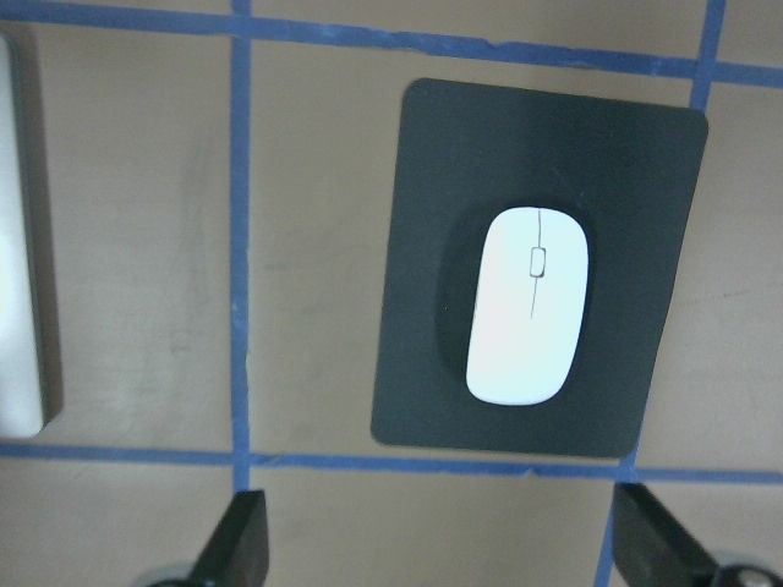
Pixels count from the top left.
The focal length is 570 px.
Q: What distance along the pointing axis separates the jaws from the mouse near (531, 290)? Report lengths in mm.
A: 139 millimeters
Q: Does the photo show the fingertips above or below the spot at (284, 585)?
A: above
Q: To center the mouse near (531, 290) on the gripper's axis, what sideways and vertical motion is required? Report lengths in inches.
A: right by 2.3 inches; up by 1.8 inches
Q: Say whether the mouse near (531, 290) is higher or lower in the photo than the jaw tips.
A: higher
